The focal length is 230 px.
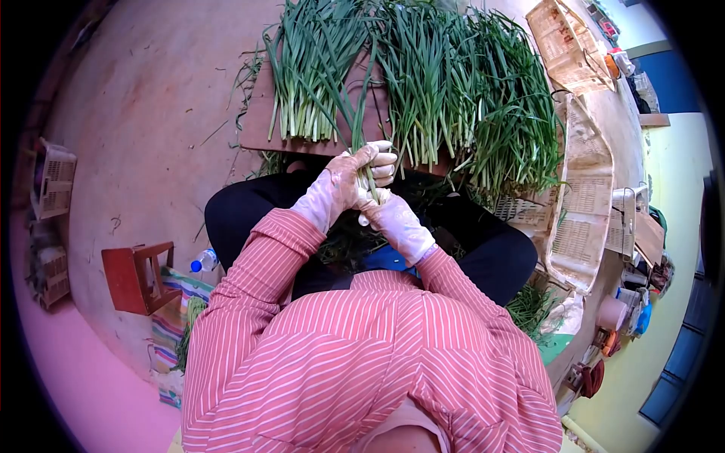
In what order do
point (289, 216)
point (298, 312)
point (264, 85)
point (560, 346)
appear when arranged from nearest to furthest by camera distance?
point (298, 312), point (289, 216), point (264, 85), point (560, 346)

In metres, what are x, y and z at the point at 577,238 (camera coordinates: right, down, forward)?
(0.987, 0.043, 0.734)

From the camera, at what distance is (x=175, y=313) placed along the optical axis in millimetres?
736

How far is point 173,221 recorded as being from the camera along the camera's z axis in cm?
70.4

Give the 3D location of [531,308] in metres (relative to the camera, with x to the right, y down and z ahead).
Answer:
(0.866, 0.413, 0.926)

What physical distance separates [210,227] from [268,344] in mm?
228

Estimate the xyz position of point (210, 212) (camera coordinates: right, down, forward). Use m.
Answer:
(-0.245, -0.028, 0.307)

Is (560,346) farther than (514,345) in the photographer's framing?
Yes

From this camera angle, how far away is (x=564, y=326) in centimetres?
101.4

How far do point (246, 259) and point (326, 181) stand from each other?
15.5cm

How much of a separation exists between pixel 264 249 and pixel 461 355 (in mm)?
264

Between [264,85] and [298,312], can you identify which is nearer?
[298,312]

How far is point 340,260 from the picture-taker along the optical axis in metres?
0.715

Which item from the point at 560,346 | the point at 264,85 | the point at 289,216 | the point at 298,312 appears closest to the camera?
the point at 298,312

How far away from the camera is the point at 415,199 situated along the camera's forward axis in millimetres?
755

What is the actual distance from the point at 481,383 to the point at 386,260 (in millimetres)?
446

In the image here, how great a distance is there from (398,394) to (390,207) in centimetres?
26.8

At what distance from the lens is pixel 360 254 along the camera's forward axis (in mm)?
697

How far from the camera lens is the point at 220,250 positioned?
31.6 cm

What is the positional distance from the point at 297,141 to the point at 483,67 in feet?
1.406

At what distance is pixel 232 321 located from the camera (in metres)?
0.202

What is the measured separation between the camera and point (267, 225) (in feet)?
0.987
